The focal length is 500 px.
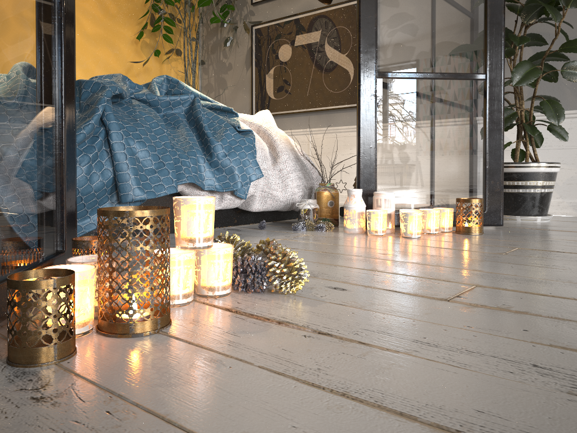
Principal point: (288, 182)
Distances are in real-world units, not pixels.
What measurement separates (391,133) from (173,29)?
3131mm

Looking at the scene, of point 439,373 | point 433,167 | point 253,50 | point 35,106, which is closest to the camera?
point 439,373

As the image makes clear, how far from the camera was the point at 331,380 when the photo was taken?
0.59 m

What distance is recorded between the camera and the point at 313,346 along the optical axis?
27.6 inches

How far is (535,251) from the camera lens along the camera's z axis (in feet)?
5.11

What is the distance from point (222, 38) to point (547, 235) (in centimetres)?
352

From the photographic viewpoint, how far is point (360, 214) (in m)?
1.99

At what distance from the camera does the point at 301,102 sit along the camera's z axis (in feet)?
13.3

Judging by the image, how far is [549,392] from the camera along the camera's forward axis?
551 mm

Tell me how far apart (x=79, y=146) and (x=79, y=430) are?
1232 mm

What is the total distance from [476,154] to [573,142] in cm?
105

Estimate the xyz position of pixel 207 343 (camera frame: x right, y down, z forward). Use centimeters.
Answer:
(-12, 23, 71)

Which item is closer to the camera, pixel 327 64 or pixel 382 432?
pixel 382 432

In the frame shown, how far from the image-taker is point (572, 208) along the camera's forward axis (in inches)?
111

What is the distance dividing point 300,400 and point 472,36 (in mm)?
1996

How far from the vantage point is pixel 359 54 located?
2101 mm

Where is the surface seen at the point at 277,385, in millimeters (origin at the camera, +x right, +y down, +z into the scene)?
(-13, 233, 572)

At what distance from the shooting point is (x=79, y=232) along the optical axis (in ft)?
5.23

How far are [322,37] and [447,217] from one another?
91.3 inches

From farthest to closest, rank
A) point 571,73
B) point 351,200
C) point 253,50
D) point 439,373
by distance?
1. point 253,50
2. point 571,73
3. point 351,200
4. point 439,373

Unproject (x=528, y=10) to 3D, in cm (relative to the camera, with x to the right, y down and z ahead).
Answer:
(118, -85, 246)

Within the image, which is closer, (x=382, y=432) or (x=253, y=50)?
(x=382, y=432)

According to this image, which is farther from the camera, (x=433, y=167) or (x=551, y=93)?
(x=551, y=93)
